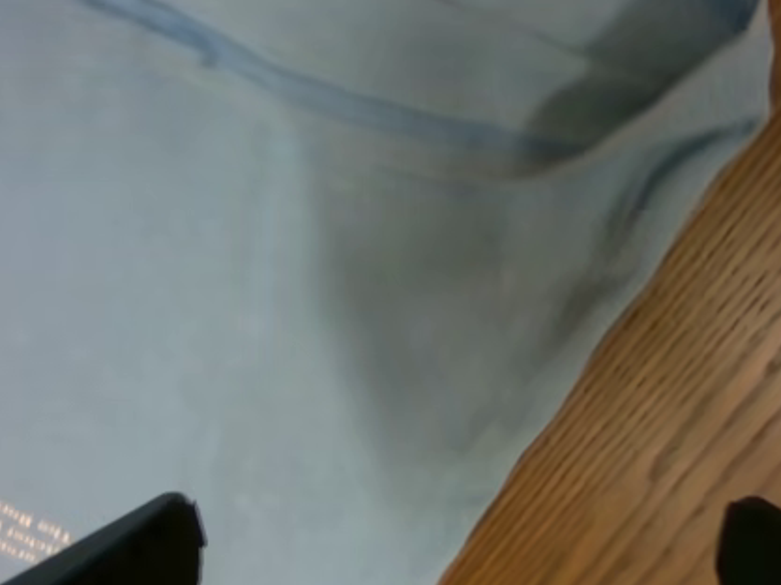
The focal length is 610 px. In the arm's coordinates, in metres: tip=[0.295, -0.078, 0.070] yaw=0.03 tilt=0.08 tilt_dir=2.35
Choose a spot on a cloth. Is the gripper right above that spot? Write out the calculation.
Cloth: at (279, 203)
Where the gripper would land: (476, 324)
Gap right in the image: about -0.053 m
Gap up in the image: about 0.034 m
Image right, in the arm's axes = (cos(yaw), sin(yaw)) = (cos(0.03), sin(0.03)) = (1.000, 0.030)
Image up, in the arm's axes = (-sin(yaw), cos(yaw)) = (-0.030, 1.000)
Move = gap right * image right + gap up * image up = -0.053 * (1.000, 0.030) + 0.034 * (-0.030, 1.000) = (-0.054, 0.032) m
New position = tip + move = (0.295, -0.078) + (-0.054, 0.032) = (0.241, -0.046) m
Length of the move = sqrt((-0.054)^2 + 0.032^2) = 0.063 m
Lined up (within 0.02 m)? 0.063 >= 0.02, so no
